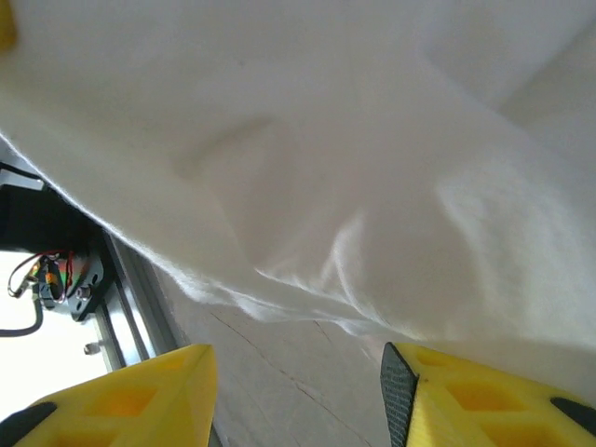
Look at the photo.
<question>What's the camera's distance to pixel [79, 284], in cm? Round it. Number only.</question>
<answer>34</answer>
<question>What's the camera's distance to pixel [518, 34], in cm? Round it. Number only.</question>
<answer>14</answer>
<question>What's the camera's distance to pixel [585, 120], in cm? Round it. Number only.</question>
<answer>13</answer>
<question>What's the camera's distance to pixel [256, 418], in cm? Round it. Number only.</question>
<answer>20</answer>
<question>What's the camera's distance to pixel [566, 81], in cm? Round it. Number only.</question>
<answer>13</answer>
